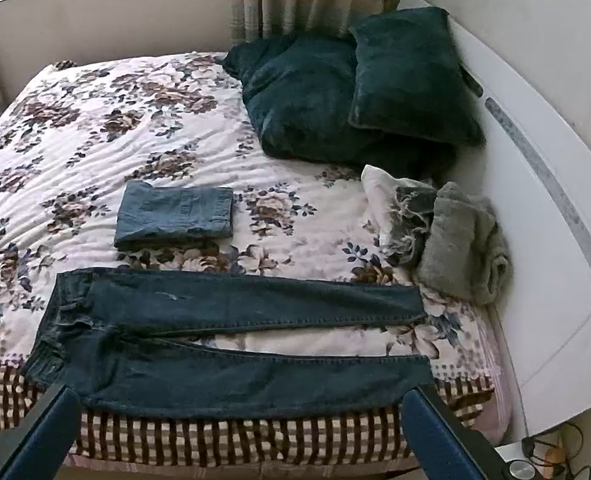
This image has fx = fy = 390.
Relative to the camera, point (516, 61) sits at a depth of 0.930 meters.
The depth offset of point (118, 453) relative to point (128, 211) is -0.343 meters.
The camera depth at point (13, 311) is 0.767 meters.
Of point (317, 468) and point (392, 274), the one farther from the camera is point (392, 274).
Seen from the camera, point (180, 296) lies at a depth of 0.855 meters.
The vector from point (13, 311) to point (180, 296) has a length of 0.461 meters.
